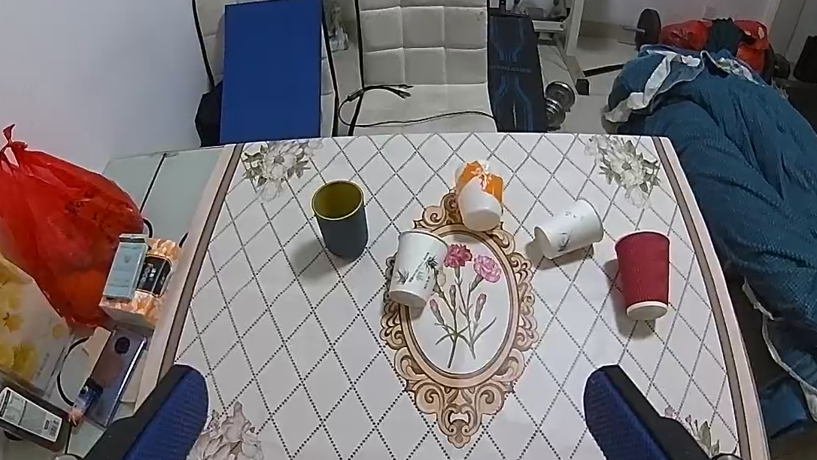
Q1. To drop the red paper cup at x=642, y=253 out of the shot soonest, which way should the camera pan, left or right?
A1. left

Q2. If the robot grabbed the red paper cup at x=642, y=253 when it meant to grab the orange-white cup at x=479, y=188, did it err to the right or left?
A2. right

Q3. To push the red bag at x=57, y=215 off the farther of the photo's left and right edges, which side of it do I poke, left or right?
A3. left

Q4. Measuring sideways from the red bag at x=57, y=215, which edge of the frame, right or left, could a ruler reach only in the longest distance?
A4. right

